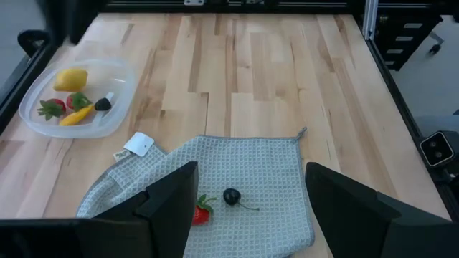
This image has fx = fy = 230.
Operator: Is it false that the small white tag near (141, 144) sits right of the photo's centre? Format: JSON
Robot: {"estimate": "yes"}
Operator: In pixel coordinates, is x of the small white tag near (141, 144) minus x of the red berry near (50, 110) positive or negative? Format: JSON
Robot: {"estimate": "positive"}
